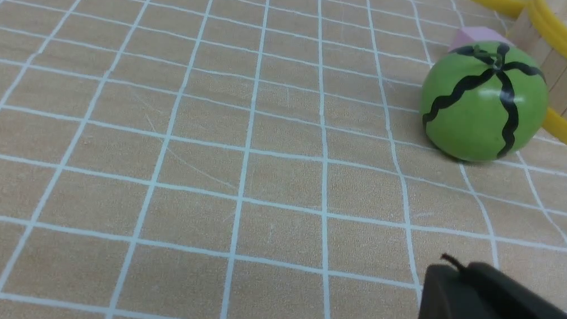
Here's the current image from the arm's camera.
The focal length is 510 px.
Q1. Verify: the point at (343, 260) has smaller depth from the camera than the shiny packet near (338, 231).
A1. Not in the image

